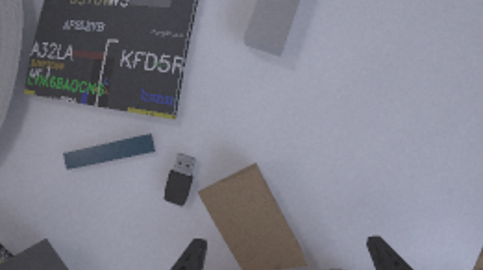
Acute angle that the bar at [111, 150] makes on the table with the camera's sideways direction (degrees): 12
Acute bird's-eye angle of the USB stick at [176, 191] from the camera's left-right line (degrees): 73
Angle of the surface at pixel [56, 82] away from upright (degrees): 90
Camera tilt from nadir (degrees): 4
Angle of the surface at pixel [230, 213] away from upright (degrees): 56
